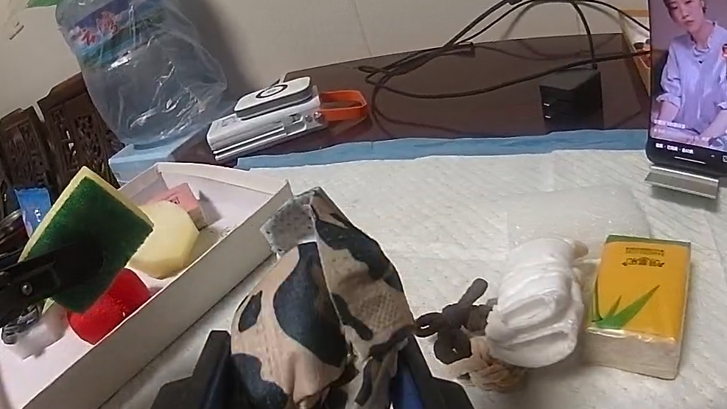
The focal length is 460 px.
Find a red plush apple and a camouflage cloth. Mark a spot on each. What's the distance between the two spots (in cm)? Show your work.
Red plush apple: at (128, 293), depth ≈ 31.2 cm
Camouflage cloth: at (320, 333), depth ≈ 9.6 cm
Difference in the image plane ≈ 13.8 cm
Depth difference = 31.2 − 9.6 = 21.6 cm
Straight-line distance = √(difference in the image plane² + depth difference²) = √(13.8² + 21.6²) = 25.6 cm
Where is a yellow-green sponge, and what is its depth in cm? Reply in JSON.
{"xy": [91, 210], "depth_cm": 18.2}
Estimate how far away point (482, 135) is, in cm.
40.2
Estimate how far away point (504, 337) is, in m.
0.175
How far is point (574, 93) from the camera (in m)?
0.351
